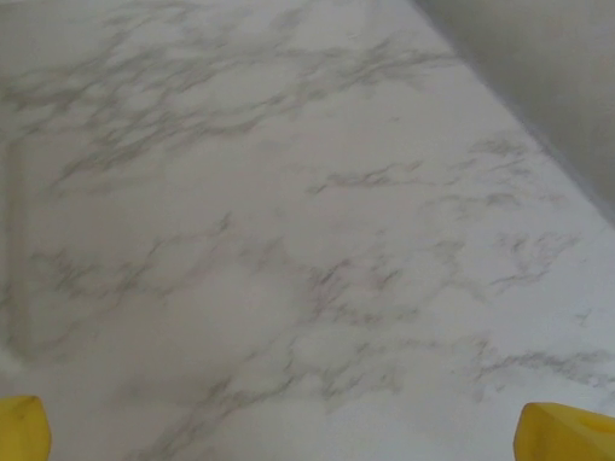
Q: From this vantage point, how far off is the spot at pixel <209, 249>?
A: The spot at pixel <209, 249> sits 32.9 cm from the camera.
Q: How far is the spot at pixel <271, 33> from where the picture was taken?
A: The spot at pixel <271, 33> appears at a camera distance of 48.0 cm.
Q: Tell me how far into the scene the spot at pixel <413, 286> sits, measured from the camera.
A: From the lens, the spot at pixel <413, 286> is about 32.2 cm away.
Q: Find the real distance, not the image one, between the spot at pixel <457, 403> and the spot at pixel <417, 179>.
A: A string stretched from the spot at pixel <457, 403> to the spot at pixel <417, 179> would measure 17.2 cm.
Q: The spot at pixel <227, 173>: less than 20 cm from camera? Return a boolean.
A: False
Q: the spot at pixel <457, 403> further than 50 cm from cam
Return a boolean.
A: False
